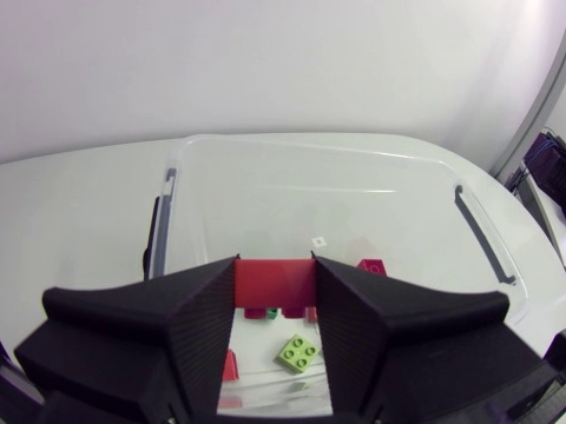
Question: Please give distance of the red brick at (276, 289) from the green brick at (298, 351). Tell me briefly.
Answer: Best guess: 18.6 cm.

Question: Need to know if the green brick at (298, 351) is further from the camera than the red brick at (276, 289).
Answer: Yes

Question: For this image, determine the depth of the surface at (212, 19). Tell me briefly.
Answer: 32.6 cm.

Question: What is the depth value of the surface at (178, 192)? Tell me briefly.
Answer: That's 17.3 cm.

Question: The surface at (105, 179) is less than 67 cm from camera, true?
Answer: Yes

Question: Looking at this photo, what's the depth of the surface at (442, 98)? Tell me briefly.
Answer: About 64.3 cm.

